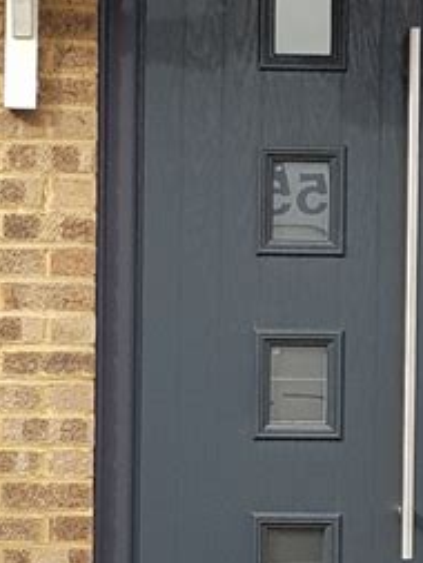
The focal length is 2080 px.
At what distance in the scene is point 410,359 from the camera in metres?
5.72

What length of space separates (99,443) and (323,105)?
113 centimetres

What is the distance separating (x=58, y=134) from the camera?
5733 millimetres

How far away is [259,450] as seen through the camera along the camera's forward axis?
19.1 feet

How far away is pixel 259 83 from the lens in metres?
5.82

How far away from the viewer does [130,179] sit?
228 inches

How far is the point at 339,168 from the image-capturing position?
5.81 metres

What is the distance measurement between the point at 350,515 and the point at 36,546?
87 cm

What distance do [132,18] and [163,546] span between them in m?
1.47

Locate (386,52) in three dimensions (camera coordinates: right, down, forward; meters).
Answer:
(0.49, -0.64, 5.80)

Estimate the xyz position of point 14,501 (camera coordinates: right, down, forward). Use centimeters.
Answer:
(-54, 60, 572)

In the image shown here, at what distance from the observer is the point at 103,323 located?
19.0 ft

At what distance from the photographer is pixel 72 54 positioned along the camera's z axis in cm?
573

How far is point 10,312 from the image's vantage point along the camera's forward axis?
226 inches

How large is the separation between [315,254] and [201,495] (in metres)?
0.74

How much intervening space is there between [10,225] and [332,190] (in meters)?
0.90

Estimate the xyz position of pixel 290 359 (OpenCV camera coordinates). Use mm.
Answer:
(222, 219, 5837)

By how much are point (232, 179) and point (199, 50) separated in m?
0.37
